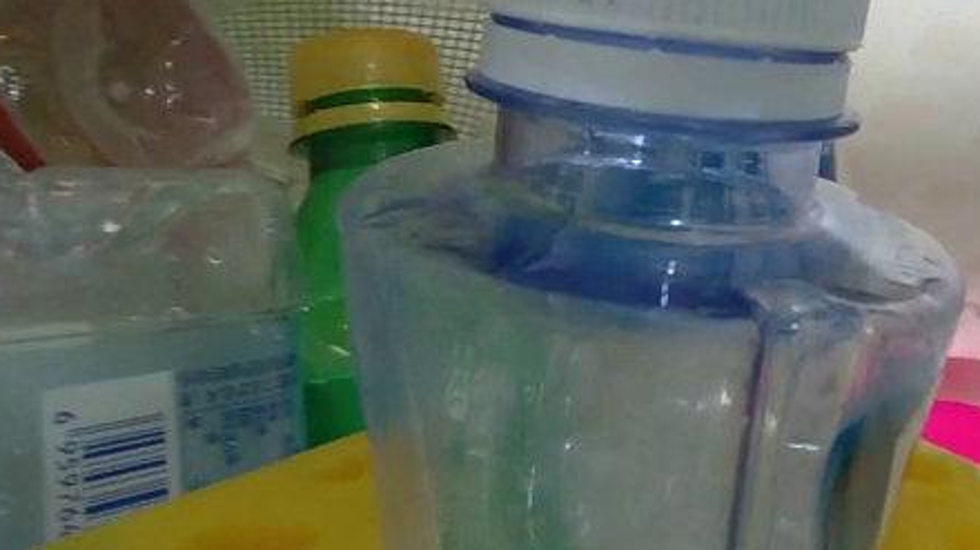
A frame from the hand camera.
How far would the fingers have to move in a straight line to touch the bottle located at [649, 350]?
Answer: 1.6 in
